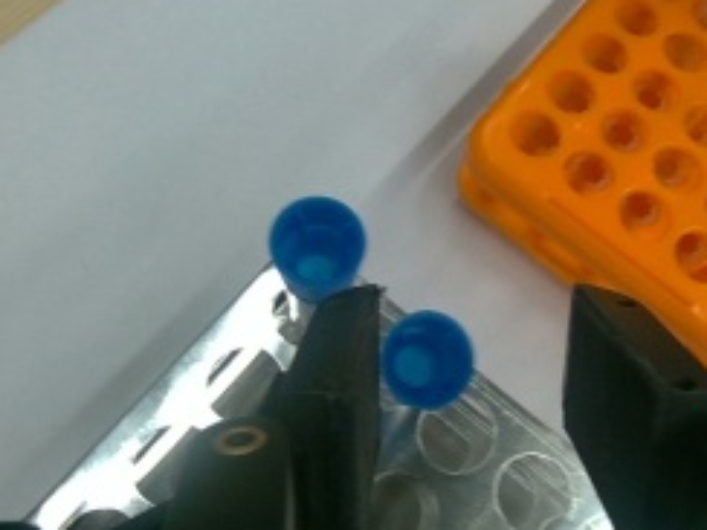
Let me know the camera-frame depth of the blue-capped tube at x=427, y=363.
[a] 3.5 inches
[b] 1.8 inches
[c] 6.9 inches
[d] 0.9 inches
a

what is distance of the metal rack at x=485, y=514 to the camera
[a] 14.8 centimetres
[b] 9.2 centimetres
a

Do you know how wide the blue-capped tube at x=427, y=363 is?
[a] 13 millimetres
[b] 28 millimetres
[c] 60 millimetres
a

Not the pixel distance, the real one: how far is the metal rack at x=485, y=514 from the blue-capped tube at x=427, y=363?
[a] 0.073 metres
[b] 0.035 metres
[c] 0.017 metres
a

